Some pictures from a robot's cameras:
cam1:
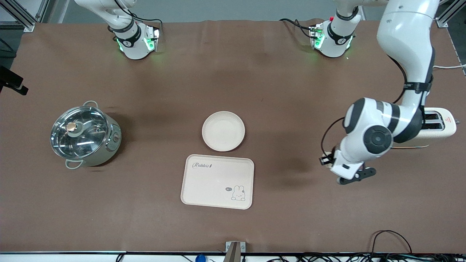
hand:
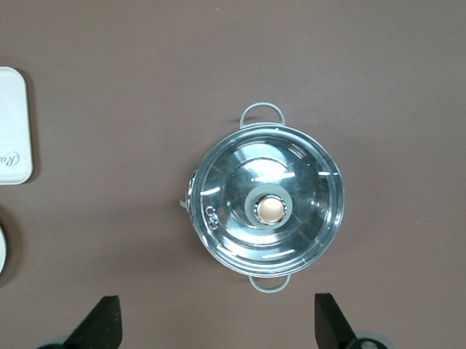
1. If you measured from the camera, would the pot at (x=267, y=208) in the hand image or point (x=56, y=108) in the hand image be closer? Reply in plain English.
The pot at (x=267, y=208) in the hand image is in front.
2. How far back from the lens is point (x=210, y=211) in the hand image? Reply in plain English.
That's 56.1 centimeters.
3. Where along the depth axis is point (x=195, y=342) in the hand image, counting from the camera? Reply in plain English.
The depth is 66.7 centimeters.
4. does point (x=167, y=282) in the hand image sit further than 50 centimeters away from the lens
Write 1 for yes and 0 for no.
1
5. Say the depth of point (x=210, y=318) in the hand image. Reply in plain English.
I'd estimate 66.3 centimeters.
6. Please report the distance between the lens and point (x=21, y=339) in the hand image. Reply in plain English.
67.1 centimeters or so.
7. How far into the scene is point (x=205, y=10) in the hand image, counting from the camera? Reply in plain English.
The depth is 61.5 centimeters.
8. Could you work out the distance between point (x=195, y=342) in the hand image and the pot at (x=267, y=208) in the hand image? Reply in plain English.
It's about 38.3 centimeters.
